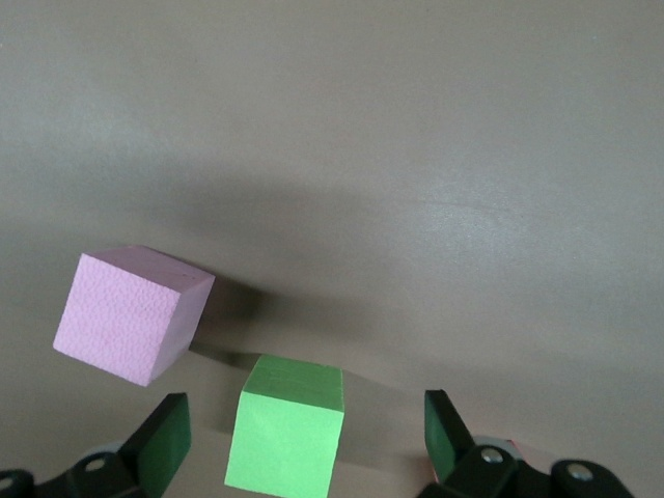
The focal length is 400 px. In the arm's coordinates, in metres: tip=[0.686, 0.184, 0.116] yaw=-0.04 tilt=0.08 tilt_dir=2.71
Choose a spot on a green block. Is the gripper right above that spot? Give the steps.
Green block: pixel (288, 420)
Spot straight below the gripper: (329, 321)
Offset right in the picture ≈ -0.020 m
Offset up in the picture ≈ -0.044 m
Picture right, in the arm's axes = (cos(yaw), sin(yaw)) = (cos(-0.04), sin(-0.04)) = (0.999, -0.040)
Picture up, in the arm's axes = (-sin(yaw), cos(yaw)) = (0.040, 0.999)
Move = offset right · picture right + offset up · picture up = -0.020 · (0.999, -0.040) + (-0.044) · (0.040, 0.999) = (-0.022, -0.043) m
Target = tip + move = (0.686, 0.184) + (-0.022, -0.043) = (0.664, 0.141) m
Distance to move = √((-0.022)² + (-0.043)²) = 0.048 m
Lined up (within 0.02 m)? 0.048 ≥ 0.02, so no
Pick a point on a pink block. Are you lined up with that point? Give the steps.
Pink block: pixel (137, 300)
Spot straight below the gripper: (329, 321)
Offset right in the picture ≈ -0.103 m
Offset up in the picture ≈ 0.027 m
Picture right, in the arm's axes = (cos(yaw), sin(yaw)) = (cos(-0.04), sin(-0.04)) = (0.999, -0.040)
Picture up, in the arm's axes = (-sin(yaw), cos(yaw)) = (0.040, 0.999)
Move = offset right · picture right + offset up · picture up = -0.103 · (0.999, -0.040) + 0.027 · (0.040, 0.999) = (-0.102, 0.031) m
Target = tip + move = (0.686, 0.184) + (-0.102, 0.031) = (0.584, 0.215) m
Distance to move = √((-0.102)² + 0.031²) = 0.107 m
Lined up (within 0.02 m)? 0.107 ≥ 0.02, so no
